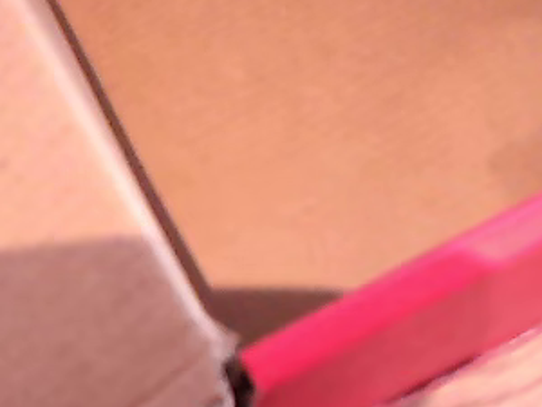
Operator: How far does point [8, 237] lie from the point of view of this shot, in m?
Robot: Around 0.115 m.
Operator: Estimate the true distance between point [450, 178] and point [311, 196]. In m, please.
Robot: Around 0.037 m.
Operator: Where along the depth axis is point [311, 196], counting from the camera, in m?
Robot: Around 0.227 m.
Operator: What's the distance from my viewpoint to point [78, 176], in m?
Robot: Around 0.111 m.
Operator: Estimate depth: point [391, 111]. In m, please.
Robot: Around 0.237 m.
